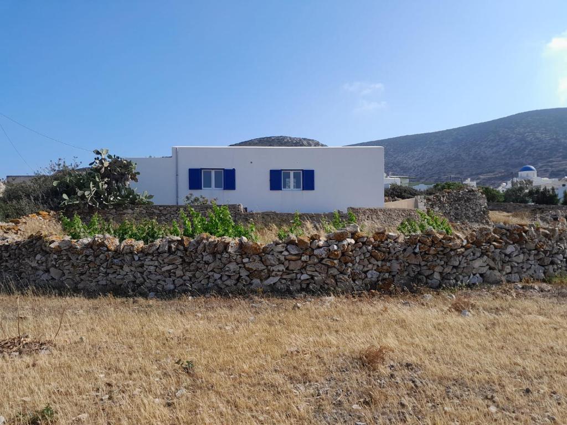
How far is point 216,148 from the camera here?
17031 mm

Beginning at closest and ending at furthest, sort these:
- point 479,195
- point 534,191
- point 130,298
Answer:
point 130,298 < point 479,195 < point 534,191

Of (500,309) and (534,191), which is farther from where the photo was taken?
(534,191)

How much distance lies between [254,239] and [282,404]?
4.48 meters

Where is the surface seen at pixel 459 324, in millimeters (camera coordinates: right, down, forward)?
(2183, 1385, 4660)

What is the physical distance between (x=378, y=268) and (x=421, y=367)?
10.5ft

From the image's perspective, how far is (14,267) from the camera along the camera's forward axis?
7855mm

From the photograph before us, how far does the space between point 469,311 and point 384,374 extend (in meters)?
2.49

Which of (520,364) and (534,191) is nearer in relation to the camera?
(520,364)

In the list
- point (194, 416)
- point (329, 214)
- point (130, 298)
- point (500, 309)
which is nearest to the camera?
point (194, 416)

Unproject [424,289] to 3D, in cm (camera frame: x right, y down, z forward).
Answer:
(242, 132, 642)

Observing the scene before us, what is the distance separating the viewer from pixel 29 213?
1299 cm

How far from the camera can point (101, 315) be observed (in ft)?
18.0

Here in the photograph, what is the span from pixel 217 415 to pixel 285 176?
15099 mm

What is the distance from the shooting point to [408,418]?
269 centimetres

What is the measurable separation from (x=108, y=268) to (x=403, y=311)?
538 centimetres

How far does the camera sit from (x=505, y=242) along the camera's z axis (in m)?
6.95

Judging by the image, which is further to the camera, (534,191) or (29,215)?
(534,191)

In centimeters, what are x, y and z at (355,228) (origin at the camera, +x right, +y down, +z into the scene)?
(131, 29, 678)

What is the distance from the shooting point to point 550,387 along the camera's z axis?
312 centimetres

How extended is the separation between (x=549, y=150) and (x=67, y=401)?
86352mm

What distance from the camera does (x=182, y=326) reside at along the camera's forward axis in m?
4.85

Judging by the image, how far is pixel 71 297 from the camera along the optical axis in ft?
21.7
